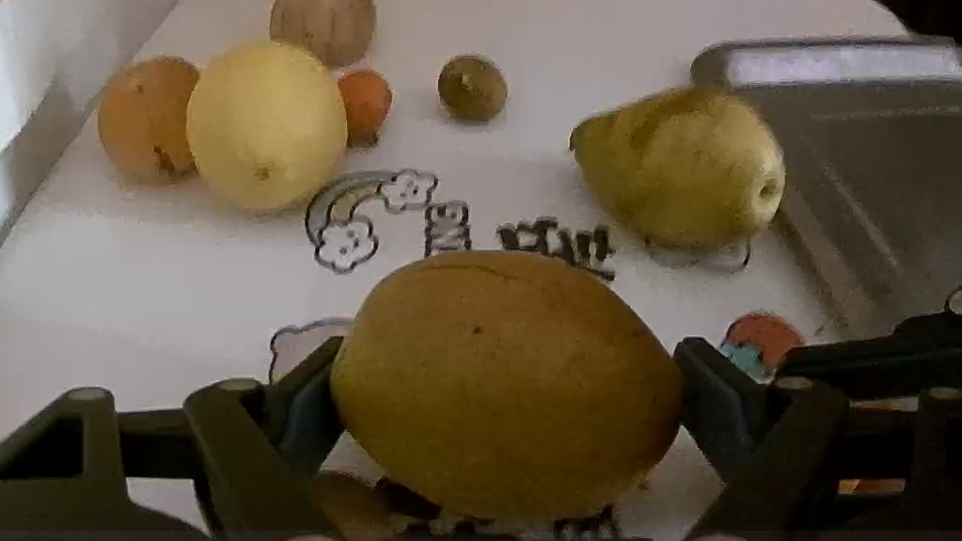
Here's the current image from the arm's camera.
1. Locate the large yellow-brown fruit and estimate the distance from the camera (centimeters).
(506,382), 11.2 centimeters
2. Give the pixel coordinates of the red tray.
There isn't a red tray in this view.
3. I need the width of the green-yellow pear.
Around 6.1 centimeters across.
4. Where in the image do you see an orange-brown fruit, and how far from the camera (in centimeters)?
(146,119), 21.8 centimeters
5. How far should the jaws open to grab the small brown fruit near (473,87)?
About 2.8 centimeters across.
